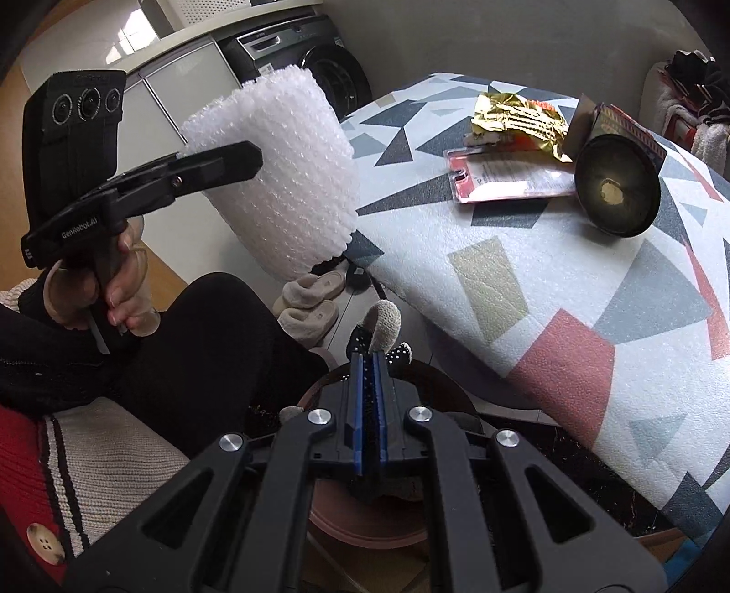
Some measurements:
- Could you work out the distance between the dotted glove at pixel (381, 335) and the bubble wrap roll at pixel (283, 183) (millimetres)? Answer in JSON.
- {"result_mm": 87}
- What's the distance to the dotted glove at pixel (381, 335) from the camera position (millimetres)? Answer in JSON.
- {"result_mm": 133}
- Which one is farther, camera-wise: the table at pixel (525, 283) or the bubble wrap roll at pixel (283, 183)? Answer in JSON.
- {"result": "table"}
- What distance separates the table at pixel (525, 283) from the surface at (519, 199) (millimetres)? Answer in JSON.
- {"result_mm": 93}
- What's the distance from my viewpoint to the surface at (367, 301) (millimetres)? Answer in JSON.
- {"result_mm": 861}
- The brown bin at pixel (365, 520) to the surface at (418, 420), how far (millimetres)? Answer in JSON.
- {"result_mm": 348}
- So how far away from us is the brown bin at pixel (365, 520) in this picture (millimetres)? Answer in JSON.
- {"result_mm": 289}
